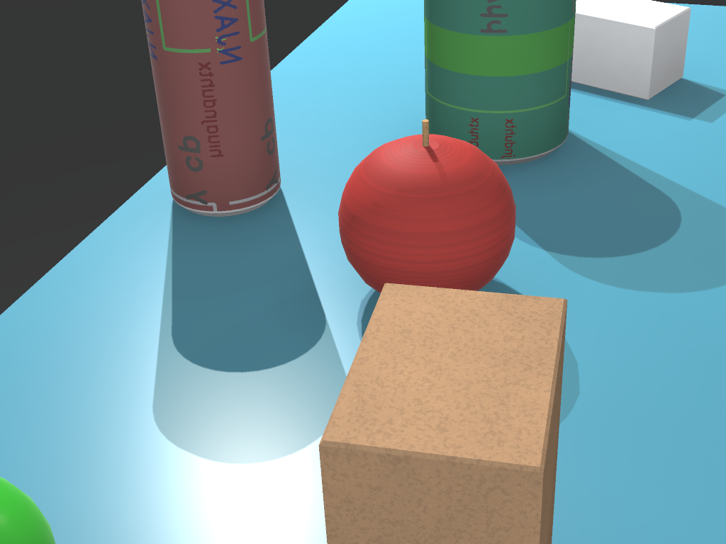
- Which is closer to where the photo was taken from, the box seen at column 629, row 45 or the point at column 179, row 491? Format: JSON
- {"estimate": "point at column 179, row 491"}
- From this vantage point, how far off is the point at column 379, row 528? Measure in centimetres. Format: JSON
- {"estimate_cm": 23.3}
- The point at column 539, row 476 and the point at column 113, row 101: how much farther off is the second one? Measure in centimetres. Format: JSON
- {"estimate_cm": 221.5}
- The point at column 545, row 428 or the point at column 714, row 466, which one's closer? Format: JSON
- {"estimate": "point at column 545, row 428"}
